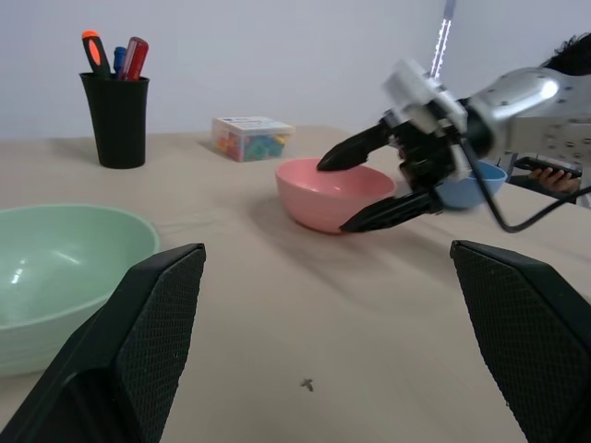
<question>Compared with the pink bowl @ (309, 199), is the spot at (579, 325) farther from the camera?</question>
<answer>No.</answer>
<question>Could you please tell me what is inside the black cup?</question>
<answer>There are some pens or markers in the black cup, including one with an orange tip and a red one.</answer>
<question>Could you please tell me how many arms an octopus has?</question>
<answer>An octopus has eight arms.</answer>
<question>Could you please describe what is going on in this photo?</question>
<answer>Several bowls in different colours sit on a pale tabletop, along with a black cup of pens and a small box of colourful items. On the right, a robot arm has its dark gripper fingers at one of the bowls, which is pink. Part of a person's hand is visible in the background at the far right.</answer>
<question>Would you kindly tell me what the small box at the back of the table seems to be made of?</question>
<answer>It seems to be made of clear plastic.</answer>
